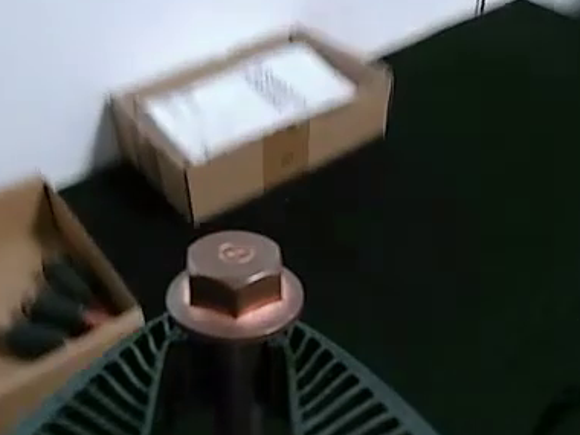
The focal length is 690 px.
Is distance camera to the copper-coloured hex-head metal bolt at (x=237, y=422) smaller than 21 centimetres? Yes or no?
yes
